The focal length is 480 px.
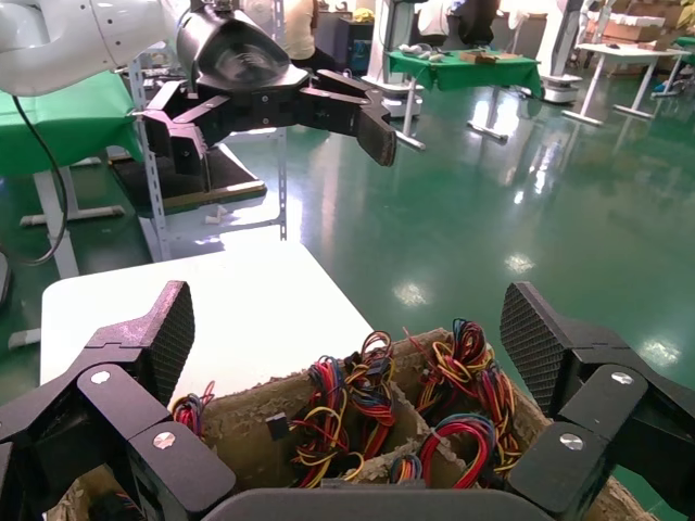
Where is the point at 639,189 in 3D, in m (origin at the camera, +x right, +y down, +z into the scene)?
(1.745, -0.427, 2.952)

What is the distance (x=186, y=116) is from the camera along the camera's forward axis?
257mm

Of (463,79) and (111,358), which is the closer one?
(111,358)

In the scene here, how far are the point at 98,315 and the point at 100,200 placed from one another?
76.15 inches

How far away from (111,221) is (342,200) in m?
1.21

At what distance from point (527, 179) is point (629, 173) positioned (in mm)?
744

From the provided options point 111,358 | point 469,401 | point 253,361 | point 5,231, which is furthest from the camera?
point 5,231

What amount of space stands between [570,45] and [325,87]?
4793mm

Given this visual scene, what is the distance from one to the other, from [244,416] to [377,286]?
62.91 inches

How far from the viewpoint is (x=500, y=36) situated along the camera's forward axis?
5.01 m

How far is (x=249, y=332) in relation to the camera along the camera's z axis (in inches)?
32.13

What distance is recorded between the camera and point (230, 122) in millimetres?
299

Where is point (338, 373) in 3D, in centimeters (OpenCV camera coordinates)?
(-0.9, 9.9, 41.2)

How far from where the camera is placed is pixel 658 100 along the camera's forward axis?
4.70 metres

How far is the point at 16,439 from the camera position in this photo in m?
0.08

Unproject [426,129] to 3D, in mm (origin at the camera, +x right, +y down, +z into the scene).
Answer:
(597, -1006, 3699)

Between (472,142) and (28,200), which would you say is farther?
(472,142)

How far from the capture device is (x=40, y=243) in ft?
7.00

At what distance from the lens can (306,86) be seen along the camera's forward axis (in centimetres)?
31.2

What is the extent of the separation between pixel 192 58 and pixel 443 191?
2.54 metres

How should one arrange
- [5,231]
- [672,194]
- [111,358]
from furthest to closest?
[672,194] > [5,231] > [111,358]

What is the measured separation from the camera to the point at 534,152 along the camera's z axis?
11.131 feet

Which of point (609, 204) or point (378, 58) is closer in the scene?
point (609, 204)
